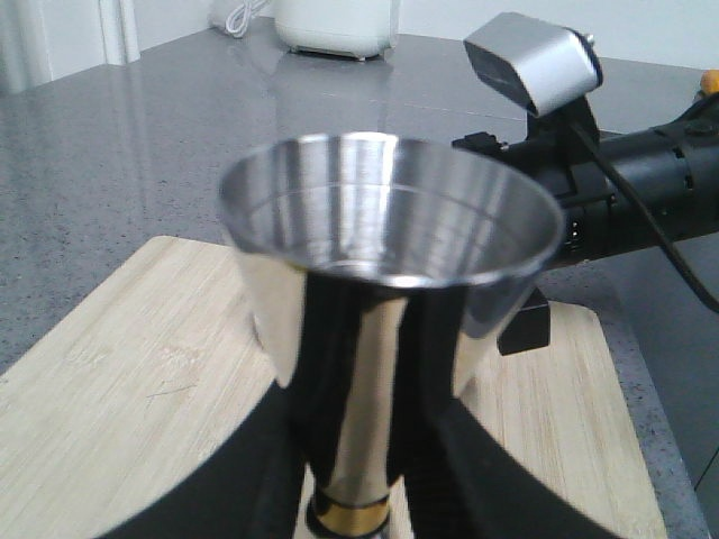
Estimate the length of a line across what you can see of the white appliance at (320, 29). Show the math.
Physical size ≈ 20.6 cm
Endpoints: (276, 29), (397, 29)
Size in the image = 397 - 276 = 121 px
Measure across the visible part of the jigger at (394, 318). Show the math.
Physical size ≈ 3.7 cm
Endpoints: (268, 355), (533, 279)
Size in the image = sqrt((533 - 268)^2 + (355 - 279)^2) = 276 px
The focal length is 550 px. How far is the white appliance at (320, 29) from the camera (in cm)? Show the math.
Depth = focal length * physical size / size in the image = 550 * 20.6 / 121 = 93.6 cm
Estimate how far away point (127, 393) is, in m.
0.24
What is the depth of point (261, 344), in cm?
27.7
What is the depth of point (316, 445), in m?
0.09
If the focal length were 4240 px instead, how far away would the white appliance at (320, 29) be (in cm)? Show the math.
Depth = focal length * physical size / size in the image = 4240 * 20.6 / 121 = 721.9 cm
